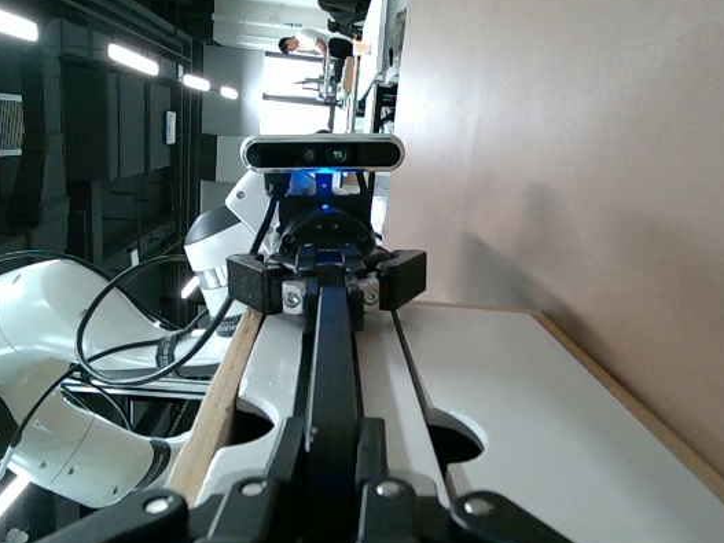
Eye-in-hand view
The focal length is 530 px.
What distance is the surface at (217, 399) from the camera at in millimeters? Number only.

220

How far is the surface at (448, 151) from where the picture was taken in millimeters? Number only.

734

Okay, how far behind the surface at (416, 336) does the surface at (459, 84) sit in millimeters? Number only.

390

